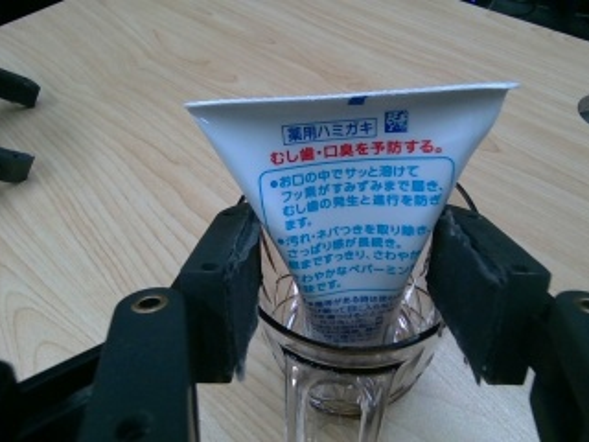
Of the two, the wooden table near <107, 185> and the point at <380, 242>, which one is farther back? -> The wooden table near <107, 185>
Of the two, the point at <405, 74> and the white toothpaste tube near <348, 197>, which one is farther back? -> The point at <405, 74>
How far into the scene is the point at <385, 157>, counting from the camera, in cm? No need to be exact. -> Approx. 7cm
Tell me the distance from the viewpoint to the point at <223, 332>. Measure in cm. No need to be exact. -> Approx. 8cm
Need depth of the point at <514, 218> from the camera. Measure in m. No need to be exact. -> Approx. 0.24m
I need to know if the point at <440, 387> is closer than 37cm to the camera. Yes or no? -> Yes
